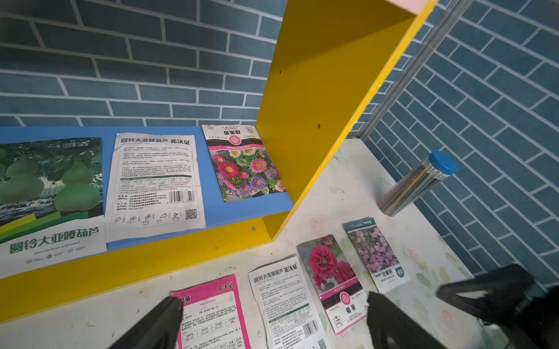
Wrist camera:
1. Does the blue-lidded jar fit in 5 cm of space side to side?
no
